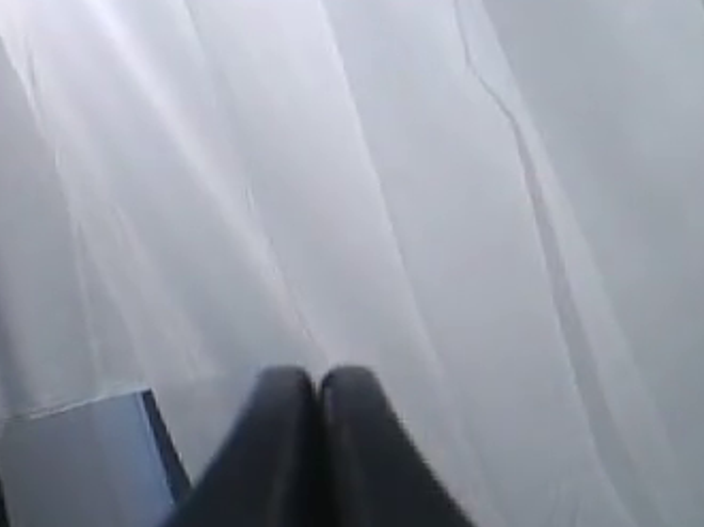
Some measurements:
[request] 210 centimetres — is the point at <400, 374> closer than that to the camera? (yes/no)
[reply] Yes.
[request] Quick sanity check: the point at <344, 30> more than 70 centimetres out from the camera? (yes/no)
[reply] Yes.
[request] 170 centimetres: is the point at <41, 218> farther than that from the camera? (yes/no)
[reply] No.
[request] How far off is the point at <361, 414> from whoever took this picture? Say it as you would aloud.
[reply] Ten centimetres.
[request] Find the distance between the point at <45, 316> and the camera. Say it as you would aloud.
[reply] Ninety-eight centimetres.
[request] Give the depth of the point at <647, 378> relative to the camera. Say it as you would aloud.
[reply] Eighty-five centimetres.
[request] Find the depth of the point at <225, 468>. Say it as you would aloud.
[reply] Nine centimetres.
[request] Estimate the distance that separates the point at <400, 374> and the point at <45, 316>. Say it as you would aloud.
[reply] Thirty-four centimetres.
